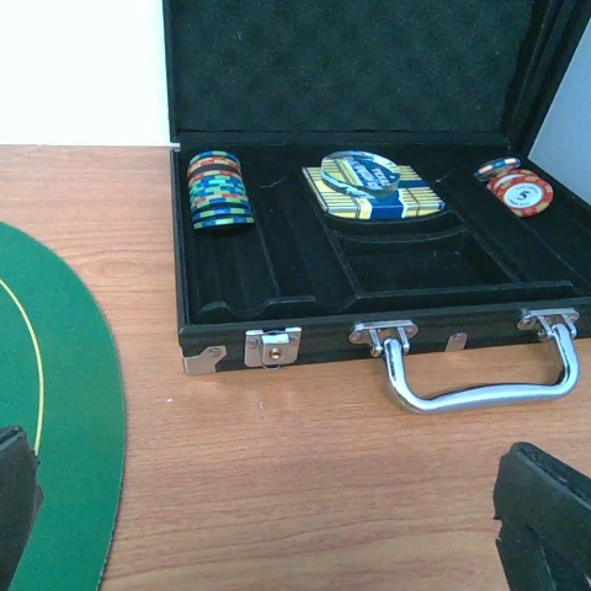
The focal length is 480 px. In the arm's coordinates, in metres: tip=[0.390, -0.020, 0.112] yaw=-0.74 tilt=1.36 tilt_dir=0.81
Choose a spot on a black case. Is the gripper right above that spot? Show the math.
Black case: at (440, 86)
Where the gripper would land: below the picture
Offset right in the picture ≈ 0.139 m
Offset up in the picture ≈ 0.361 m
Picture right, in the arm's axes = (cos(yaw), sin(yaw)) = (cos(-0.74), sin(-0.74)) = (0.738, -0.674)
Picture up, in the arm's axes = (-sin(yaw), cos(yaw)) = (0.674, 0.738)
Move = offset right × picture right + offset up × picture up = 0.139 × (0.738, -0.674) + 0.361 × (0.674, 0.738) = (0.346, 0.173) m
Goal = tip + move = (0.390, -0.020) + (0.346, 0.173) = (0.736, 0.153) m
Distance to move = √(0.346² + 0.173²) = 0.387 m
Lined up (within 0.02 m)? 0.387 ≥ 0.02, so no
